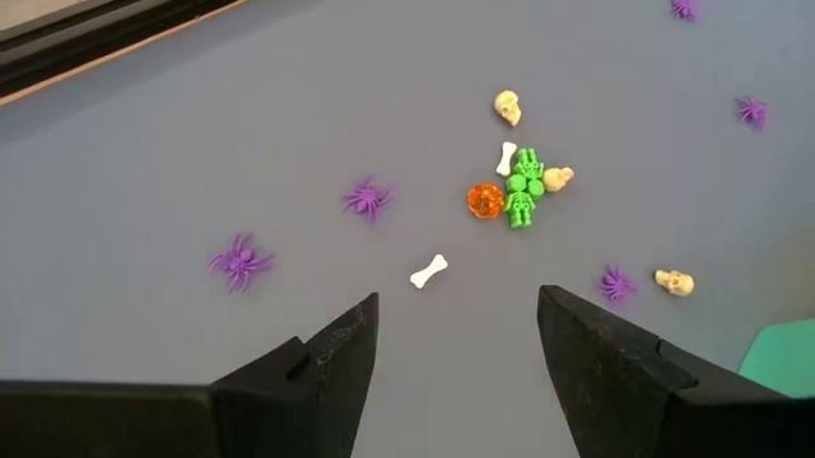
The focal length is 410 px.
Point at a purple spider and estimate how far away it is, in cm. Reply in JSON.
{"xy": [369, 197], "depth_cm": 25.4}
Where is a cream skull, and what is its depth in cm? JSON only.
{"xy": [675, 280], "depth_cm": 27.8}
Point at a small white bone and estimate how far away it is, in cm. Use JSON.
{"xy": [420, 277], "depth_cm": 24.7}
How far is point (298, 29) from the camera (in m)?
0.279
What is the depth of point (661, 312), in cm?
28.0
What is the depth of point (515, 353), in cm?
25.1
